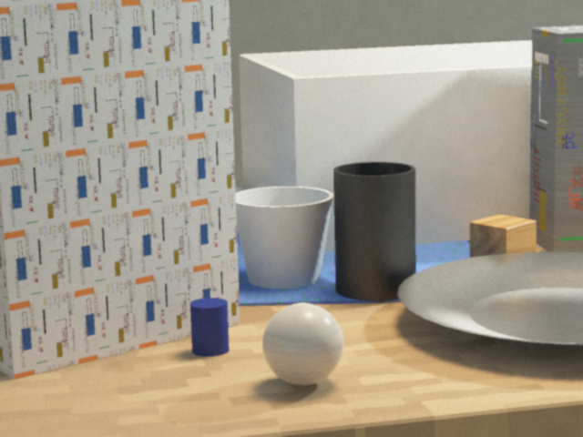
Please tell me the depth of the point at (62, 330) as seen from the camera.
(A) 466 mm (B) 979 mm (C) 676 mm
Answer: B
Please determine how far apart the cylinder at (209, 327) and the block at (502, 236) are.
(A) 66 mm (B) 112 mm (C) 325 mm (D) 191 mm
Answer: C
Need depth of the point at (296, 264) from the camera.
(A) 1166 mm (B) 2085 mm
Answer: A
